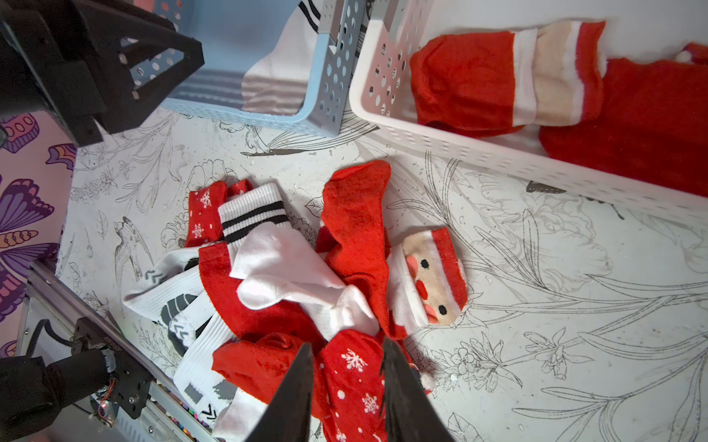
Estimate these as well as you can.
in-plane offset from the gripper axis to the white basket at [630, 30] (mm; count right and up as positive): (214, 122)
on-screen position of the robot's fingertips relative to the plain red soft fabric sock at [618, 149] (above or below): below
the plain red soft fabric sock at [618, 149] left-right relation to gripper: right
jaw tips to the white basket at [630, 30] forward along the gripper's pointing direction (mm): 167
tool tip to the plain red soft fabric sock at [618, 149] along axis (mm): 121
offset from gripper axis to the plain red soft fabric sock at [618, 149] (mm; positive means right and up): (196, 47)
